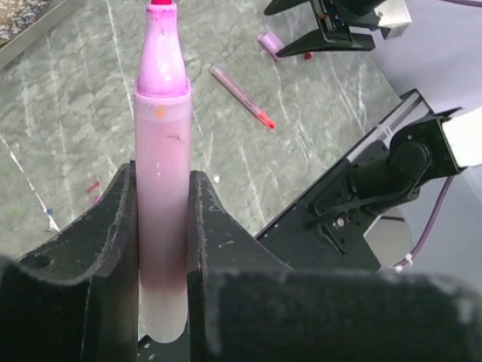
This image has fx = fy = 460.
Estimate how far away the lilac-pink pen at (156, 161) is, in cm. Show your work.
Physical size ≈ 1.4 cm
Endpoints: (136, 161), (190, 161)
Apparent size = 190 − 136 = 54 px
Distance = focal length × physical size / apparent size = 460 × 1.4 / 54 = 11.9 cm
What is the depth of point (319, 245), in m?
0.52
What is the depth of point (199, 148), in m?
0.49
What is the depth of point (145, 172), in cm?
11.6
